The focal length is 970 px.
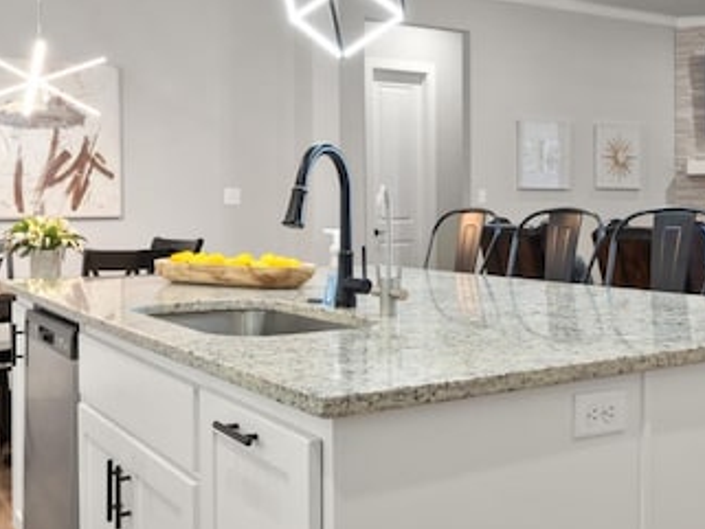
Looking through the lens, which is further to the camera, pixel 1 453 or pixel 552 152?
pixel 552 152

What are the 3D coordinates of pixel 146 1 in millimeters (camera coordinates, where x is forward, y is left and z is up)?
(6099, 1284, 1650)

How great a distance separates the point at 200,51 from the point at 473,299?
434cm

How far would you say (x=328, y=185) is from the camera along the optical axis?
270 inches

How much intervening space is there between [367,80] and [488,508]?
20.8 feet

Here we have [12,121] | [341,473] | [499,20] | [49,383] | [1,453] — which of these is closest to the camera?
[341,473]

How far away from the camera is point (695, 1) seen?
26.8 feet

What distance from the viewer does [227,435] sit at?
1524 millimetres

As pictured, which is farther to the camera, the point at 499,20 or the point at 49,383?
the point at 499,20

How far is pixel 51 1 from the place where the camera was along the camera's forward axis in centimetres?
581

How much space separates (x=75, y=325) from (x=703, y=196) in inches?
304

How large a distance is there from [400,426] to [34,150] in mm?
4944

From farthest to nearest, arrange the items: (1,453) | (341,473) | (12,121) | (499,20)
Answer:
(499,20), (12,121), (1,453), (341,473)

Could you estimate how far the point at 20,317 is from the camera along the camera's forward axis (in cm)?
312

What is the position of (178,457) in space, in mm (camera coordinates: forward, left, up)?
(1768, 305, -342)

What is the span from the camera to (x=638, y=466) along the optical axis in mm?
1535

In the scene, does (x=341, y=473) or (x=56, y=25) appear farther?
(x=56, y=25)

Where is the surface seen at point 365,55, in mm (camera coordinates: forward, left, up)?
(7344, -103, 1598)

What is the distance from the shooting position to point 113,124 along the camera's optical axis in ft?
19.7

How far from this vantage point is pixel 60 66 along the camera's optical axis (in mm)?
5840

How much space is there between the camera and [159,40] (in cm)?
615

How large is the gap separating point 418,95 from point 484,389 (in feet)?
21.8

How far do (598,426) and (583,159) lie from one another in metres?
7.17
